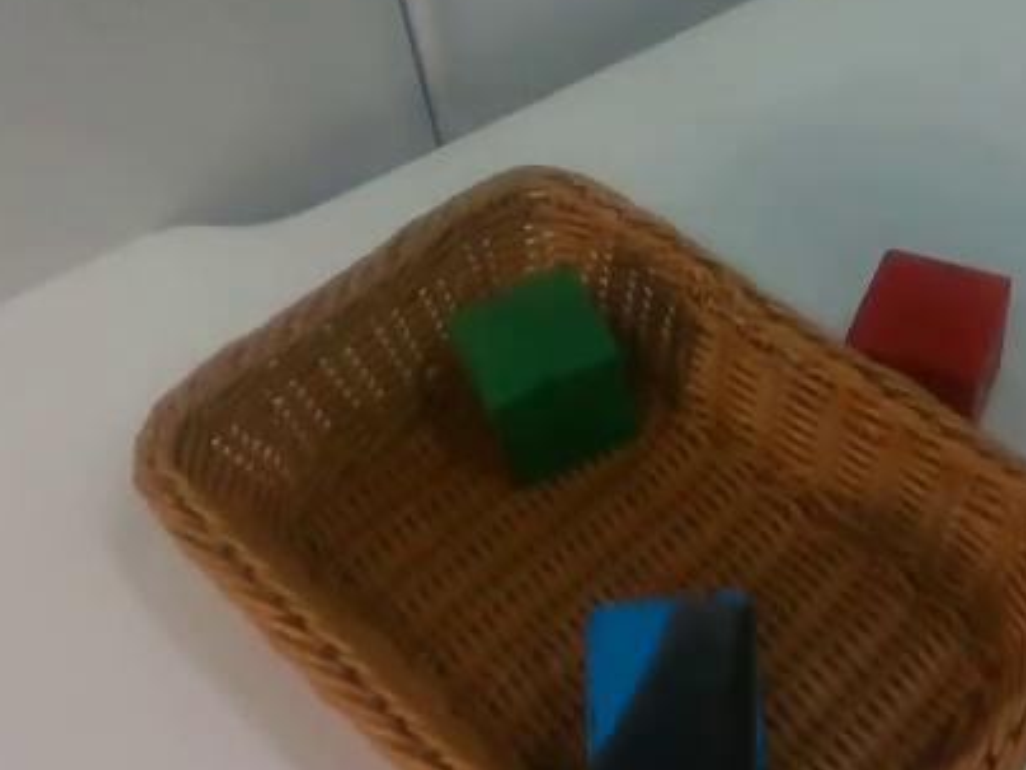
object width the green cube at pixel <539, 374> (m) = 0.052
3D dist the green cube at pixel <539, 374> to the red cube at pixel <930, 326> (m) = 0.138
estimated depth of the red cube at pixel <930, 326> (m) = 0.550
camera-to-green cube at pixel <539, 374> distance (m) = 0.527
